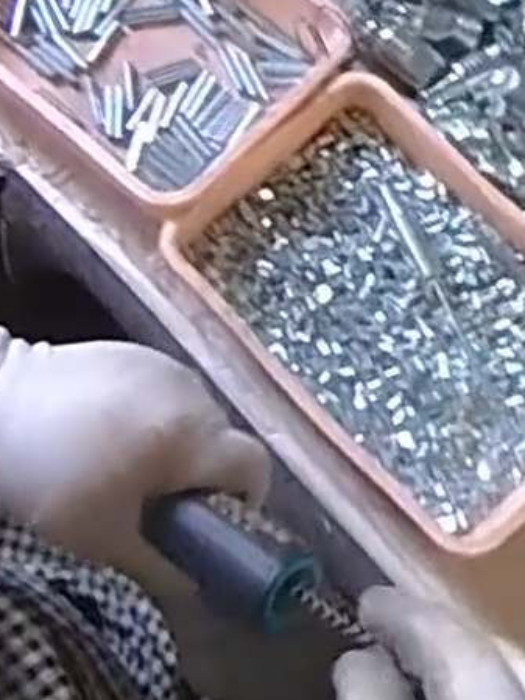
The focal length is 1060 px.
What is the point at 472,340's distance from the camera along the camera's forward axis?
1.605 ft

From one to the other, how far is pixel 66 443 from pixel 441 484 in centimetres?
17.1

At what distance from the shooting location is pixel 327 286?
1.639 ft

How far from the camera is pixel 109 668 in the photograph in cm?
56.7

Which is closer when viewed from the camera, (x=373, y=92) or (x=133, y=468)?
(x=133, y=468)

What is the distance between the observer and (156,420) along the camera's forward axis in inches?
15.45

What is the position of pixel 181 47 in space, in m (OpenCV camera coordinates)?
(-0.042, -0.158, 0.542)

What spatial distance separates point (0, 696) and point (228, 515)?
111mm

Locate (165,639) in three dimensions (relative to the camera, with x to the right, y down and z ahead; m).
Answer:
(-0.056, 0.168, 0.632)

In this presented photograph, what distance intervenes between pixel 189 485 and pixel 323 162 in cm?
19.0

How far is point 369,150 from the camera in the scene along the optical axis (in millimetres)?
513

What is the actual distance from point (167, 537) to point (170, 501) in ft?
0.048

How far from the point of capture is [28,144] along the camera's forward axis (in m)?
0.528

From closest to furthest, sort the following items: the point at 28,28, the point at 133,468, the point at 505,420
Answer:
the point at 133,468 → the point at 505,420 → the point at 28,28

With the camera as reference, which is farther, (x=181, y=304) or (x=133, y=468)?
(x=181, y=304)

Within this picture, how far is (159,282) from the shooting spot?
0.504 m

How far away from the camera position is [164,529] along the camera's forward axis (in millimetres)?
405

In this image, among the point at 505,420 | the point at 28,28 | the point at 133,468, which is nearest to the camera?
the point at 133,468

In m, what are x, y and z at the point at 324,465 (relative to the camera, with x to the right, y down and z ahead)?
(0.028, 0.052, 0.484)

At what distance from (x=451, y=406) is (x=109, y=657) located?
23.8 cm

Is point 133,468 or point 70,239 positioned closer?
point 133,468

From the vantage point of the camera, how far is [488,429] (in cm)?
47.9

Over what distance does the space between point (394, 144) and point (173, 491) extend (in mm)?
216
